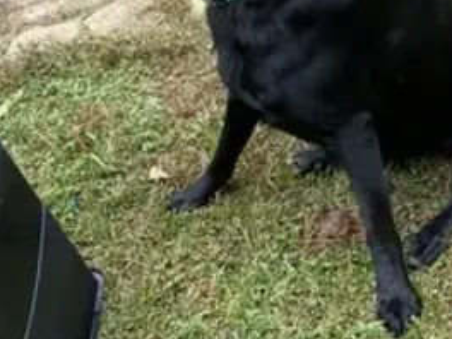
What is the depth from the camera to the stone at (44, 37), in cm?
404.7
